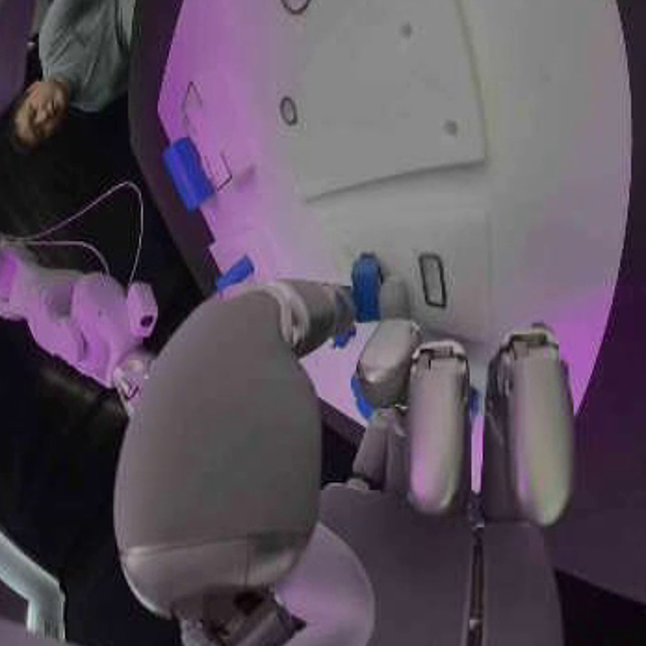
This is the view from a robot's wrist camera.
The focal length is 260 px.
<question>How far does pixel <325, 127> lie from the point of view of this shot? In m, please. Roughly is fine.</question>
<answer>0.11</answer>
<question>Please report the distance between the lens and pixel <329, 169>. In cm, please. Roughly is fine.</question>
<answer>12</answer>
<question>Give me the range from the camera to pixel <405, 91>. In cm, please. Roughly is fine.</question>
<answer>7</answer>
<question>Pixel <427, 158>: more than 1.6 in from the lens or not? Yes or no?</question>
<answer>Yes.</answer>
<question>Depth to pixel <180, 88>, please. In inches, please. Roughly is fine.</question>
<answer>7</answer>
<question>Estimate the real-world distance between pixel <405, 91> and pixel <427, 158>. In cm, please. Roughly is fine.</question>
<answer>2</answer>
